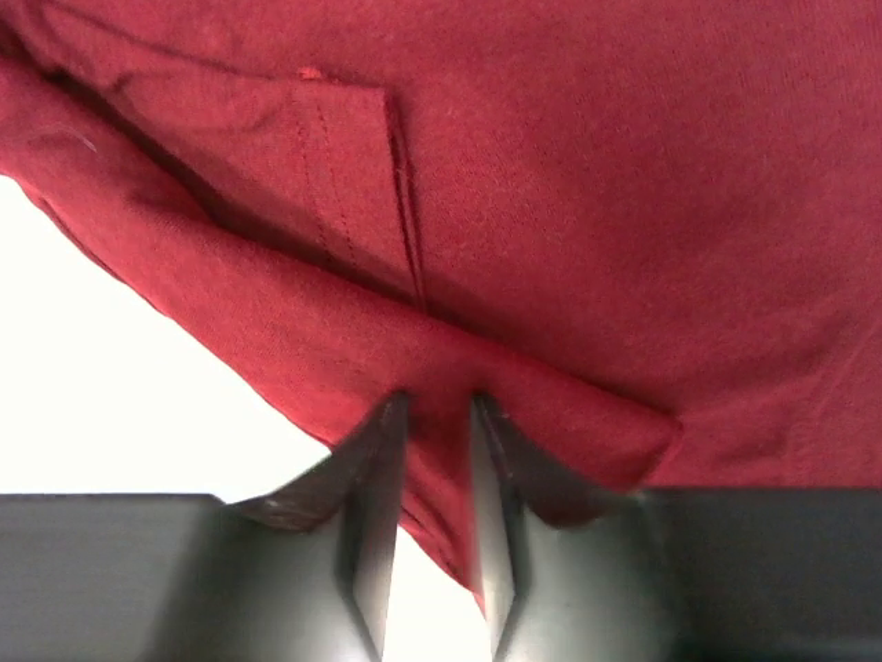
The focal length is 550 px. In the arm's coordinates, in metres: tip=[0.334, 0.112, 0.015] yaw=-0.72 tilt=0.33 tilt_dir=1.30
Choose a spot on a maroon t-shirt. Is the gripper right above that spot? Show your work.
Maroon t-shirt: pixel (598, 214)
Spot straight below the gripper: (436, 404)
Offset right in the image: about 0.037 m
Offset up in the image: about 0.052 m
Image right, in the arm's axes = (cos(yaw), sin(yaw)) = (cos(-0.72), sin(-0.72)) = (0.752, -0.659)
Image up, in the arm's axes = (-sin(yaw), cos(yaw)) = (0.659, 0.752)
Move = offset right * image right + offset up * image up = 0.037 * (0.752, -0.659) + 0.052 * (0.659, 0.752) = (0.062, 0.015) m
New position = tip + move = (0.334, 0.112) + (0.062, 0.015) = (0.396, 0.127) m
Length of the move = sqrt(0.062^2 + 0.015^2) = 0.064 m
Lined up (within 0.02 m)? 0.064 >= 0.02, so no
